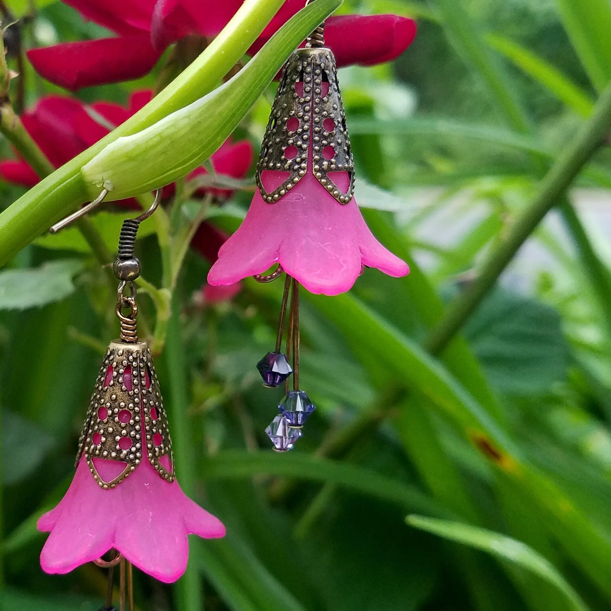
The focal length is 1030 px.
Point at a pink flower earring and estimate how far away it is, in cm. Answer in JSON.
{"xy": [123, 479], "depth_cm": 14.4}
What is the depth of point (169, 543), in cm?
14.0
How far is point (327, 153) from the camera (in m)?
0.145
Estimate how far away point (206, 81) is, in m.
0.126
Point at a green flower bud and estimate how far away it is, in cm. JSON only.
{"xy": [198, 118], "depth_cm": 12.1}
